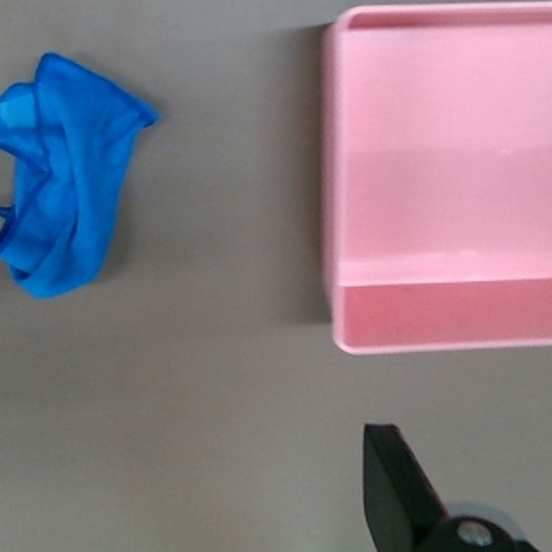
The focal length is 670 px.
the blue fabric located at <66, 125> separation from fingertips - 37.5 cm
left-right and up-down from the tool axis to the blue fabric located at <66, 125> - left: 9.6 cm, then up: 7.3 cm
